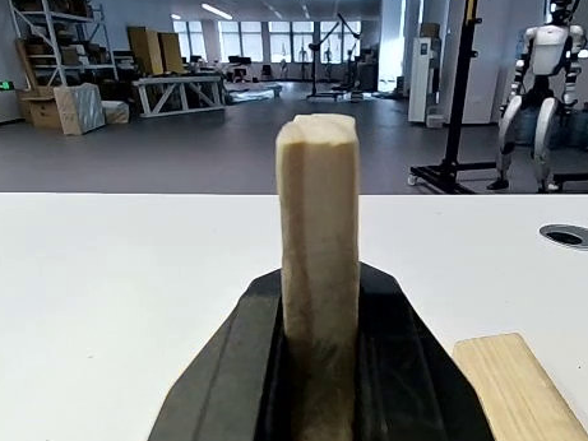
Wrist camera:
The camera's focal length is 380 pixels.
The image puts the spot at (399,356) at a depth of 6.0 centimetres.
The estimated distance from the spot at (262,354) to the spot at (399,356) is 2.2 centimetres.
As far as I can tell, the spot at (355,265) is 6.3 centimetres from the camera.
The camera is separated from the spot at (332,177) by 6.1 centimetres.
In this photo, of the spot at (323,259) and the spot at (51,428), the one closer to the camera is the spot at (323,259).
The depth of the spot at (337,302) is 6.3 centimetres.
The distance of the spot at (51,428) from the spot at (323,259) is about 17.4 centimetres.
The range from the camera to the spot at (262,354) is 6.2 centimetres.
